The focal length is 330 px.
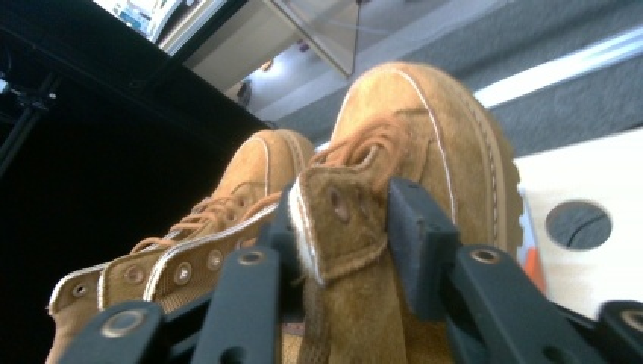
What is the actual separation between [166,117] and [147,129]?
93 millimetres

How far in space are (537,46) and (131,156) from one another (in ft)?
5.187

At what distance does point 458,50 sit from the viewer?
125.3cm

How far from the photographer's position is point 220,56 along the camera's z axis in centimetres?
216.2

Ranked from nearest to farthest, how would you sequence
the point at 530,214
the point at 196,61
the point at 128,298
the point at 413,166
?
1. the point at 413,166
2. the point at 128,298
3. the point at 530,214
4. the point at 196,61

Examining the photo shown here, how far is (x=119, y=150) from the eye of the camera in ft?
4.478

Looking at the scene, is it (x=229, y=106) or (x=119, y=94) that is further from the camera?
(x=229, y=106)

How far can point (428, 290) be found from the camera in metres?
0.079

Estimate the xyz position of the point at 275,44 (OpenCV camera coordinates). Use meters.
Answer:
(-0.278, -0.860, 2.041)

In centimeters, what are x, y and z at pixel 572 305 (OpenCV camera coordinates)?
(22.2, 10.8, 28.7)

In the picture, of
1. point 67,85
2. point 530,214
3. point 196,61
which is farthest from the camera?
point 196,61

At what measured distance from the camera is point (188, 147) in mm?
1537

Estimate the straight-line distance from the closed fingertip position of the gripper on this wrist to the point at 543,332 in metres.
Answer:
0.068

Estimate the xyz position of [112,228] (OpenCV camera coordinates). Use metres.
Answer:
(-0.867, 0.189, 1.370)

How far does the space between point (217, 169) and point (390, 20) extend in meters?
1.124

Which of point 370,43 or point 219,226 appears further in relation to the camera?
point 370,43

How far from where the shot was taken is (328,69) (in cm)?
196.3

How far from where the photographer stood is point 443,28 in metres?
1.349

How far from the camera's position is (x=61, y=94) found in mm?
1204

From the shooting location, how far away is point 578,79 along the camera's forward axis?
927mm

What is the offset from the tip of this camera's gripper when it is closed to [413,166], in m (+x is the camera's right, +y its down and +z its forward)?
(0.032, -0.016, 0.031)

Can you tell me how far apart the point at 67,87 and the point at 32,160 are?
29.1 centimetres

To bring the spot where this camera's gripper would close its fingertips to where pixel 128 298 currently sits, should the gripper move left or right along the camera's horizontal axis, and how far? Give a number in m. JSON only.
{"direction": "left", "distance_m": 0.108}

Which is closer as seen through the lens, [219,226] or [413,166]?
[413,166]

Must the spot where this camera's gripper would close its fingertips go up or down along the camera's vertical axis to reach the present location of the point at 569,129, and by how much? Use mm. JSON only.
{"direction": "up", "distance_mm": 156}

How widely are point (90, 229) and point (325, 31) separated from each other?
1.383 meters

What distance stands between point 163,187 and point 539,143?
4.832ft
